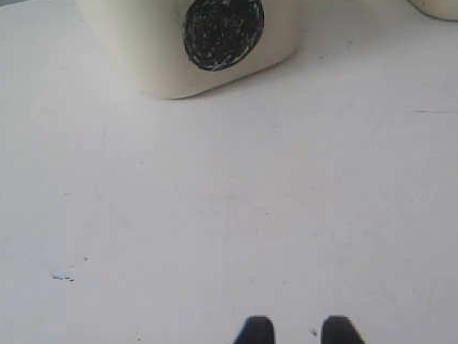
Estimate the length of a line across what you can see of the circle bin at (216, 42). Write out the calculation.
Real span ≈ 16.1 cm
Edges: (97, 37), (298, 37)
Apparent span = 298 - 97 = 201 px
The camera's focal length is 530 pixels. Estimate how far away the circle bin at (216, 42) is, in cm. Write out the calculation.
Distance = focal length · real span / apparent span = 530 · 16.1 / 201 = 42.5 cm
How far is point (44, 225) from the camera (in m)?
0.334
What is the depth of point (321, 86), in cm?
43.0
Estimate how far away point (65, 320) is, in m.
0.278
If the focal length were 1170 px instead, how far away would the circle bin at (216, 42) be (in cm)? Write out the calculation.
Distance = focal length · real span / apparent span = 1170 · 16.1 / 201 = 93.7 cm
